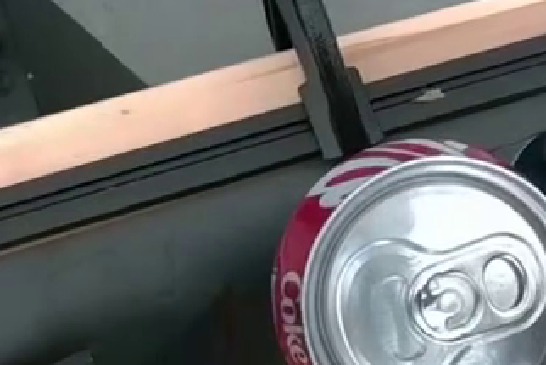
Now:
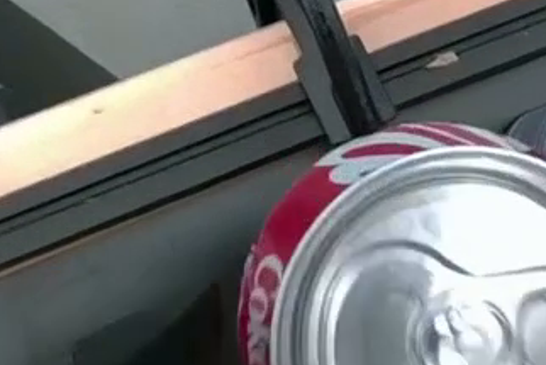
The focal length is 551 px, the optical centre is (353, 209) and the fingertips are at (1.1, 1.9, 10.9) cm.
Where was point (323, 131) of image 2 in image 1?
[319, 148]
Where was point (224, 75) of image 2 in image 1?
[237, 91]
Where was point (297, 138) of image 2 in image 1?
[297, 151]
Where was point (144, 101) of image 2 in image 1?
[164, 107]
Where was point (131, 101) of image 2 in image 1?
[152, 106]
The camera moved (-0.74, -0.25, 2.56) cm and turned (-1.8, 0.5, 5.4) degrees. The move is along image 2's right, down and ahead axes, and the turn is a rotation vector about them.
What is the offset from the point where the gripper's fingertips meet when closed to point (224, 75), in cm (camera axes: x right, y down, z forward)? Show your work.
Same point in image 1: (237, 91)
Lens distortion: small
With the camera's turn undone = (237, 91) rotated by (1.8, -0.5, -5.4) degrees = (220, 84)
Disparity in y = 84 - 75 = 9 px, too small to triangulate
Depth ~ 19.0 cm
Right of the camera = (x - centre x) * depth / focal length = (224 - 353) * 19.0 / 551 = -4.4 cm
Down from the camera = (y - centre y) * depth / focal length = (75 - 209) * 19.0 / 551 = -4.6 cm
Offset = (right, down, depth) - fingertips = (-4.4, -4.6, 19.0) - (1.1, 1.9, 10.9) = (-5.5, -6.5, 8.1) cm
Between the fingers? no
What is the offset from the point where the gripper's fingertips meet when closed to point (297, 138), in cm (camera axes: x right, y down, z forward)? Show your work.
Same point in image 1: (297, 151)
Lens distortion: small, but there's too little parallax to triangulate reliably
Depth ~ 18.0 cm
Right of the camera = (x - centre x) * depth / focal length = (297 - 353) * 18.0 / 551 = -1.8 cm
Down from the camera = (y - centre y) * depth / focal length = (138 - 209) * 18.0 / 551 = -2.3 cm
Offset = (right, down, depth) - fingertips = (-1.8, -2.3, 18.0) - (1.1, 1.9, 10.9) = (-2.9, -4.2, 7.1) cm
Between the fingers? no
